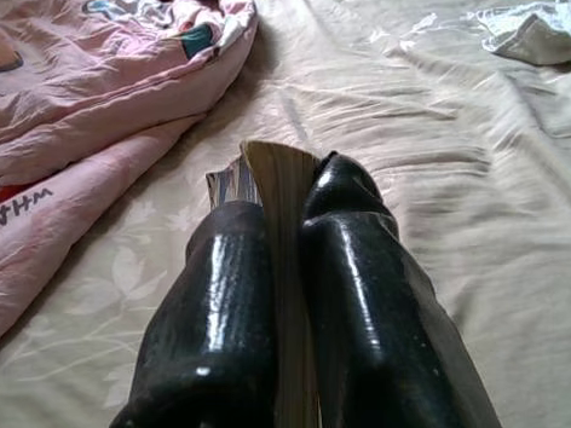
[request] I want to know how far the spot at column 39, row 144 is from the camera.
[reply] 0.45 metres
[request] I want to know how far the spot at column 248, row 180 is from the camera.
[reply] 0.09 metres
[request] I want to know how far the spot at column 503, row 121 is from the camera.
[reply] 0.49 metres
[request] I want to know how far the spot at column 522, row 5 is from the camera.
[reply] 0.70 metres
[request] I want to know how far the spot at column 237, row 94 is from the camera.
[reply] 0.59 metres
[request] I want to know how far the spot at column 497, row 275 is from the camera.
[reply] 0.34 metres
